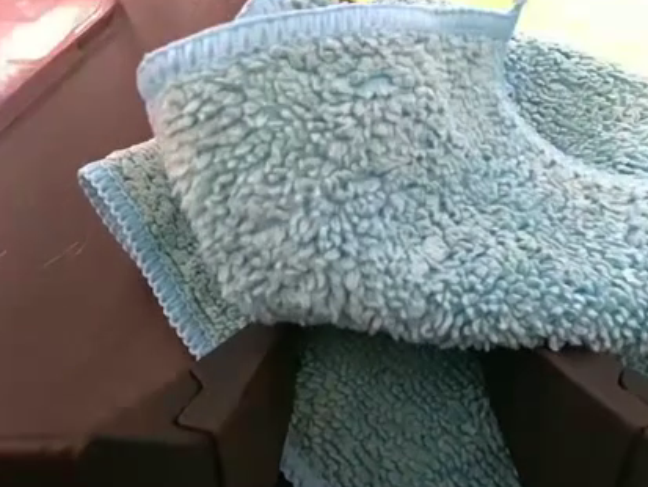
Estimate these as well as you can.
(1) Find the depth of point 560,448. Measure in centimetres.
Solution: 7.3 centimetres
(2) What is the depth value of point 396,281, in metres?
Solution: 0.087 metres
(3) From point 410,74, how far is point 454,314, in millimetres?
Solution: 46 millimetres
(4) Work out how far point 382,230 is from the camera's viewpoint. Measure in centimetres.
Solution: 9.1 centimetres
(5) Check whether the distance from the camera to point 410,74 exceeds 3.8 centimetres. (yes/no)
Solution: yes
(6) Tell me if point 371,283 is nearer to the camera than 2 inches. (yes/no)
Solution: no
